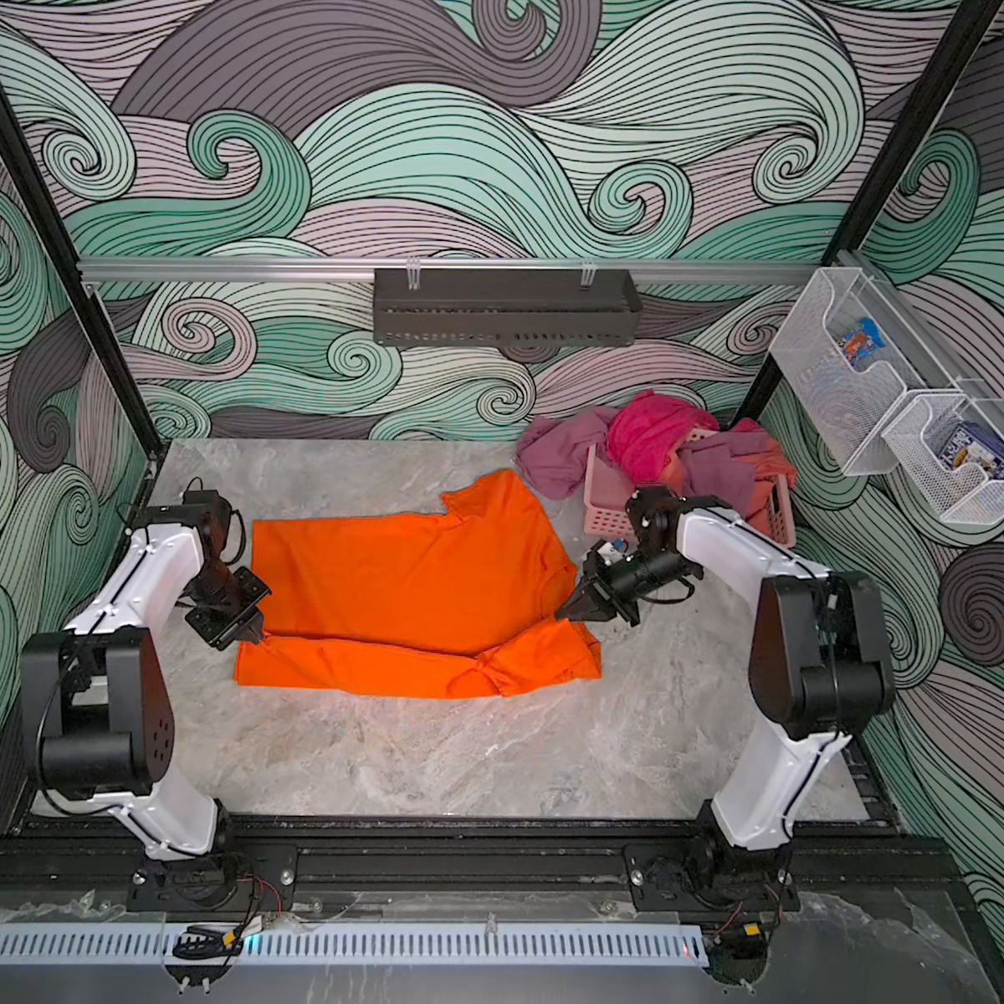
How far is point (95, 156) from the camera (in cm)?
85.4
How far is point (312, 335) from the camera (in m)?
1.088
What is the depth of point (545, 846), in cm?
78.6
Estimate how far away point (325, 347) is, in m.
1.113
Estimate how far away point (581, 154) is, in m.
0.847
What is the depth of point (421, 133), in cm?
84.0
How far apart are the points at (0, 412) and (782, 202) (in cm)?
115.7
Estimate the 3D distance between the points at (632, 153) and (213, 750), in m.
1.030
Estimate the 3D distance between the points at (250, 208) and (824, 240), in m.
0.886
